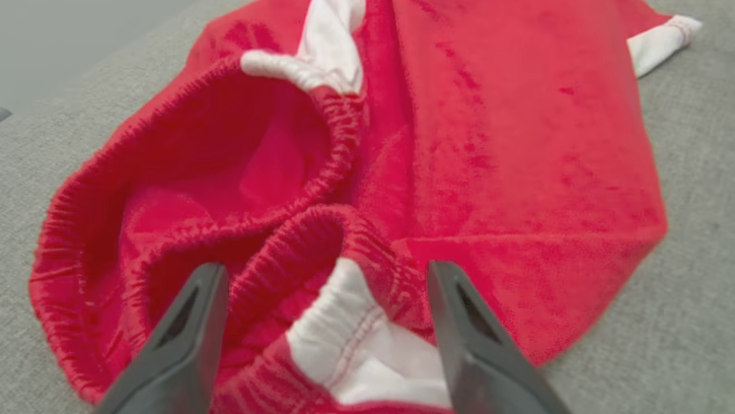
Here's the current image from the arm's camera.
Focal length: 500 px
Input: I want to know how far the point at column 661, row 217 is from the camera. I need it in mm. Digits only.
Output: 139
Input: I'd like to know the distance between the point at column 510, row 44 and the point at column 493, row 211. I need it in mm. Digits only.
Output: 70
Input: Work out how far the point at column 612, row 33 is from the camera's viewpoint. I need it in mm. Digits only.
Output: 185
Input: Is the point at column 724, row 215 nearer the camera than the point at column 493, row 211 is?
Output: no
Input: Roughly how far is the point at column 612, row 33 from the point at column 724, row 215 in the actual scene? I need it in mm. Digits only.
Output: 73
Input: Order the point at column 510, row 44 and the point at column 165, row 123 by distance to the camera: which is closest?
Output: point at column 165, row 123
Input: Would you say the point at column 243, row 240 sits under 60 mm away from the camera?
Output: no
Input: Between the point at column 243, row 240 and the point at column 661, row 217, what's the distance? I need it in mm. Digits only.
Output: 112
